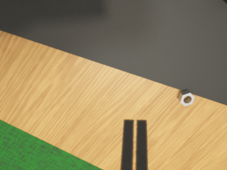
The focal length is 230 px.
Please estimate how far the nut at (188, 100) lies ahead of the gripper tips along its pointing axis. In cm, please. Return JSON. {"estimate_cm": 18.3}
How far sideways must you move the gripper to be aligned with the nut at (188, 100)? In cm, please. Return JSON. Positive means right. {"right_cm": 7.6}
